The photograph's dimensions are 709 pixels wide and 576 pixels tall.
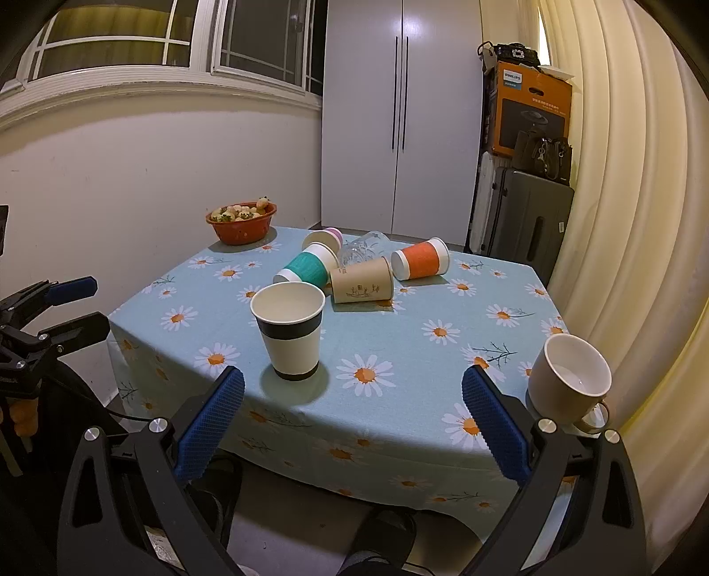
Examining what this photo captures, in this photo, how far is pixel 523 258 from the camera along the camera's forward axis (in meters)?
1.108

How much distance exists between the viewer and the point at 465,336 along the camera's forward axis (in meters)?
0.361

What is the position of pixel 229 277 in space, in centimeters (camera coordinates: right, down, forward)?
(-23.5, -3.4, 48.9)

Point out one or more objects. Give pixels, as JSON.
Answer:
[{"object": "beige mug", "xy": [572, 383]}, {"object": "dark band", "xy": [290, 330]}, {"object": "clear glass", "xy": [366, 246]}]

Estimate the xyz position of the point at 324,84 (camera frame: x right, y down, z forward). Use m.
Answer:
(-0.175, -1.370, 1.378)

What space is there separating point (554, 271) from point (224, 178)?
5.097 ft

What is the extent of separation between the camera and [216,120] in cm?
77.6

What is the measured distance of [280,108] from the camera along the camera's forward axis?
112.3 cm

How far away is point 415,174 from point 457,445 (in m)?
1.633

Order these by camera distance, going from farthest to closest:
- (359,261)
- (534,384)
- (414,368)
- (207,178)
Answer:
(207,178), (359,261), (414,368), (534,384)

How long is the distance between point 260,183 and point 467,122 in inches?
48.66

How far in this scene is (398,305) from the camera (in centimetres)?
42.4

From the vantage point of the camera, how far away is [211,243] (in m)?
0.958

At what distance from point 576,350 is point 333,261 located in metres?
0.381

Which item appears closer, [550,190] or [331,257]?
[331,257]

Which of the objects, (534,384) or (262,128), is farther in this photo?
(262,128)

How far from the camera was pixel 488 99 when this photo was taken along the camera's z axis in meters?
1.147

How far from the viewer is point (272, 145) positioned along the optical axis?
1170mm
